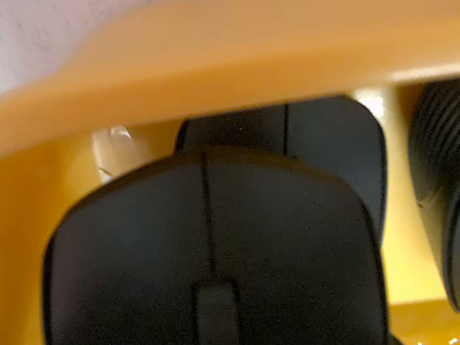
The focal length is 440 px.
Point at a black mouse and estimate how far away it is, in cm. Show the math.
Position in the image: (216, 301)
Opposite edges: (45, 327), (387, 327)
Span in pixels = 387 - 45 = 342 px
True span ≈ 5.7 cm
Distance = focal length * true span / span in pixels = 440 * 5.7 / 342 = 7.3 cm
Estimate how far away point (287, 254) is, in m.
0.072
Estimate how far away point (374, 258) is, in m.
0.075
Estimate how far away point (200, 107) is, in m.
0.047
